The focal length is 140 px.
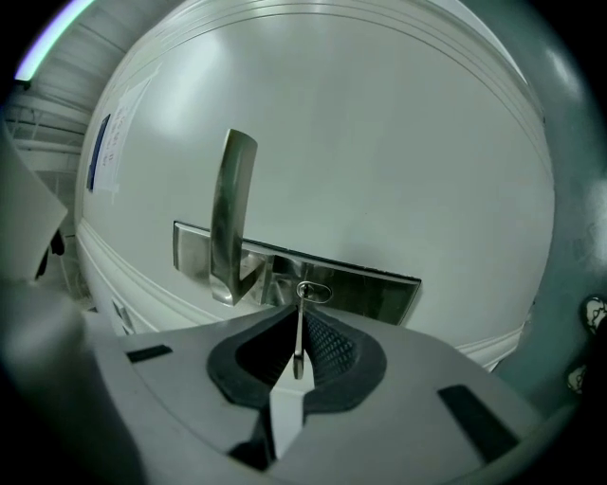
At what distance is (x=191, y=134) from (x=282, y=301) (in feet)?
0.822

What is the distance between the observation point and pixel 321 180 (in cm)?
13.8

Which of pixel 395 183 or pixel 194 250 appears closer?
pixel 395 183

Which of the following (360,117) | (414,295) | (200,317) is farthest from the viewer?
(200,317)

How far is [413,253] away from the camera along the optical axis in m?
0.140

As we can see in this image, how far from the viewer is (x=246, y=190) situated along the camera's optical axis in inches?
3.63

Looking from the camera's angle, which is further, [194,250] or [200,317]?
[200,317]

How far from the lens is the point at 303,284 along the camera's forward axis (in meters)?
0.148

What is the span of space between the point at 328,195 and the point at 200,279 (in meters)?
0.199

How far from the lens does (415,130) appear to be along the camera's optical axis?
4.66 inches

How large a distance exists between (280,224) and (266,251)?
0.103 feet

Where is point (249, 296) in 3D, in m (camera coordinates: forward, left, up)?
(0.160, 0.065, -0.071)

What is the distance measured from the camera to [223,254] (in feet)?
0.293

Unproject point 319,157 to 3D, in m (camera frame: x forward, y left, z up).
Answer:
(0.135, -0.016, 0.083)

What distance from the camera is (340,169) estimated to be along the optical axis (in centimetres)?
13.5

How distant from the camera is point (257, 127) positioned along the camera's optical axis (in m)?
0.134

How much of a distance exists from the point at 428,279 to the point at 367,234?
4.17 inches

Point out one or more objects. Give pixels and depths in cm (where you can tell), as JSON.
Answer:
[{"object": "key", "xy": [299, 327]}, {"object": "handle", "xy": [234, 213], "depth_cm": 8.9}, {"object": "door lock", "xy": [311, 293], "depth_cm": 14.9}]
